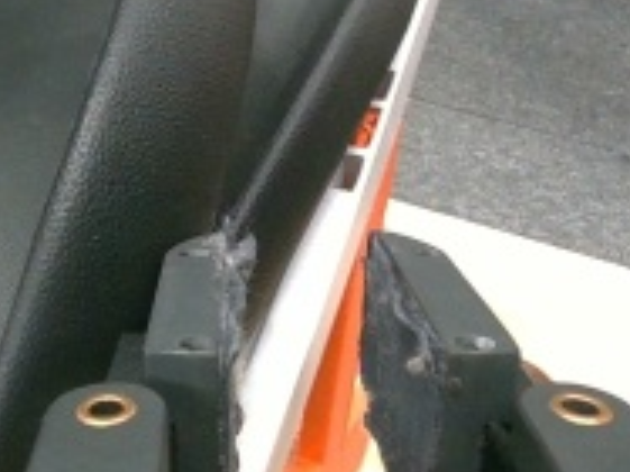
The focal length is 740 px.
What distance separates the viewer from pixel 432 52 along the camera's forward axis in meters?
1.373

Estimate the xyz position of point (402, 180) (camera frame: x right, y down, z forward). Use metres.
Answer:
(0.137, -0.089, 1.203)

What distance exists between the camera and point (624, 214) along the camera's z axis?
44.98 inches

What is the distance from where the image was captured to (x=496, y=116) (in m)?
1.271

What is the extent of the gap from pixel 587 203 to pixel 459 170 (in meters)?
0.196

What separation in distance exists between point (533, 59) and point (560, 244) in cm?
39.6

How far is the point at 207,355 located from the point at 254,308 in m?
0.049

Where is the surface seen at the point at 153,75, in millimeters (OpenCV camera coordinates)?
(-22, -21, 96)

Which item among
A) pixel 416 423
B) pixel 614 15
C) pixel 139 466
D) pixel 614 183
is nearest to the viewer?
pixel 139 466

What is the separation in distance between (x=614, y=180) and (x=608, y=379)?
0.947 meters

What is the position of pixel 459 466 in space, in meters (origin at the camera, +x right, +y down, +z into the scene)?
(0.015, 0.025, 0.079)

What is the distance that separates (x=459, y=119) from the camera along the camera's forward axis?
1.269m

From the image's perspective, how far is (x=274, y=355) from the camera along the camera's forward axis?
0.129m

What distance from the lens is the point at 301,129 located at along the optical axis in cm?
13.5

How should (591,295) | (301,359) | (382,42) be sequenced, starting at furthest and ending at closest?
(591,295)
(382,42)
(301,359)

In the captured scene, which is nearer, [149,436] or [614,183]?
[149,436]

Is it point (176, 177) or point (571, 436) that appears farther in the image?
point (176, 177)

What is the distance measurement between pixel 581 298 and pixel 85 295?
282 mm

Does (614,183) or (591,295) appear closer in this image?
(591,295)

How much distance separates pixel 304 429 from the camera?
17.1 cm

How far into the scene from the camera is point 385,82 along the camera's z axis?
0.550 ft

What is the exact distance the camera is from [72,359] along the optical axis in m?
0.086
